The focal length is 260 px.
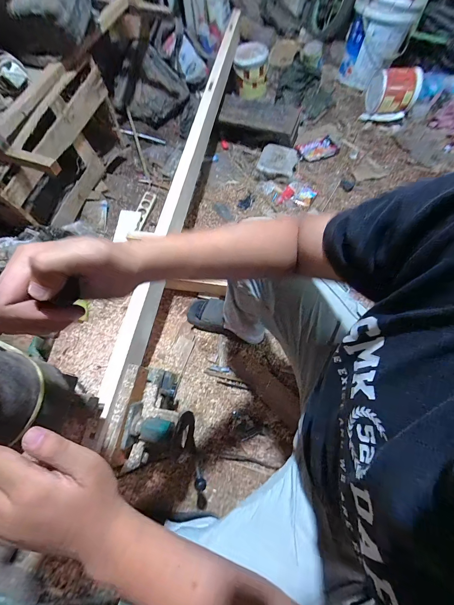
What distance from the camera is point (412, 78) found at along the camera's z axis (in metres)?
1.449

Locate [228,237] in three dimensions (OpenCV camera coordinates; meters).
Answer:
(0.002, -0.081, 0.326)

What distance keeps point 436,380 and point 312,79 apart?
1.976 metres

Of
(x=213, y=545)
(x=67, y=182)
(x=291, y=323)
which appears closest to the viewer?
(x=213, y=545)

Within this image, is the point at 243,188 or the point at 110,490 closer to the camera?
the point at 110,490

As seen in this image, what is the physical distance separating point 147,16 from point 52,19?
1.876 feet

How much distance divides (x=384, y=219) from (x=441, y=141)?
1.730m

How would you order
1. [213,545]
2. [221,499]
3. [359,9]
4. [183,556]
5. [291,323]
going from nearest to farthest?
[183,556]
[213,545]
[291,323]
[221,499]
[359,9]

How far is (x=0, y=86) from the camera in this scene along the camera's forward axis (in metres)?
0.860

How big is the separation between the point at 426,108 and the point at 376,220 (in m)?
1.875

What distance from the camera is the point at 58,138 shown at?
93.3 centimetres

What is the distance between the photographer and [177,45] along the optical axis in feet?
4.392

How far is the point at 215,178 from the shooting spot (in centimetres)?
132.9

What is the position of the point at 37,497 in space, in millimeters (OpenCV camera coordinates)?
(-155, 160, 215)

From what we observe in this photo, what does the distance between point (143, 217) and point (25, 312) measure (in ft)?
3.581

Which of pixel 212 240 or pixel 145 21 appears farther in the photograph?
pixel 145 21

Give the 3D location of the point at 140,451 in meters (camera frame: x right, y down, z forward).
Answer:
(-0.223, 0.384, 0.677)

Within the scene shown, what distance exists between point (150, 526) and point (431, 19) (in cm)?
267.5

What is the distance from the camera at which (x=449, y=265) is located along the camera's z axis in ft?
0.612

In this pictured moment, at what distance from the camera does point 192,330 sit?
96.3cm

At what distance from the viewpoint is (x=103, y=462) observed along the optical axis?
255 mm

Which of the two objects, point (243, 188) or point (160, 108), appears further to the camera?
point (160, 108)

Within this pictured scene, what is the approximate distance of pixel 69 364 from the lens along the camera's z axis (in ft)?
2.811
